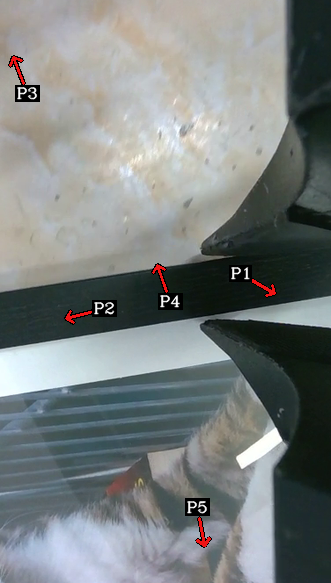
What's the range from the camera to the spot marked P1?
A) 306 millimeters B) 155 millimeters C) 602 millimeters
B
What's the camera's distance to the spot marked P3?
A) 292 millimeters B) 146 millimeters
B
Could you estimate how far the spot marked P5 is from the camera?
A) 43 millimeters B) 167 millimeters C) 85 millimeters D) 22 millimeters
B
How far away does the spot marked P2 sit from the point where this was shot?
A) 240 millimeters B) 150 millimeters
B
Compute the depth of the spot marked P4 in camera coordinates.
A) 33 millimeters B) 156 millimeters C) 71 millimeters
B
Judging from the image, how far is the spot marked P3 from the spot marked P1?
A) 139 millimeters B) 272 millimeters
A
